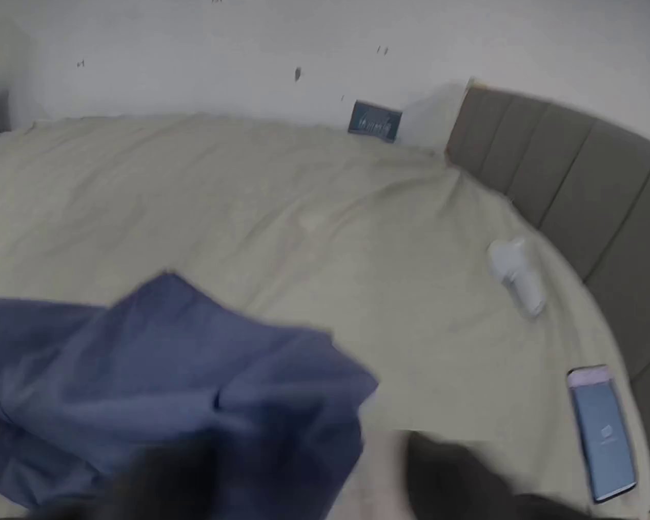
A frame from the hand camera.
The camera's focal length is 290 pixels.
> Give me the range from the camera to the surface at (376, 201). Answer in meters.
0.440 m
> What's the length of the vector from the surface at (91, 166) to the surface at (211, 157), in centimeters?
23.7 cm
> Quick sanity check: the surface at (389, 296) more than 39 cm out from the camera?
No
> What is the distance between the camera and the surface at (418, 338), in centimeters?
24.7 cm
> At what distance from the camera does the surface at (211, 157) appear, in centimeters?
49.1 cm
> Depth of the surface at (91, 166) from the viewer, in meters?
0.415 m
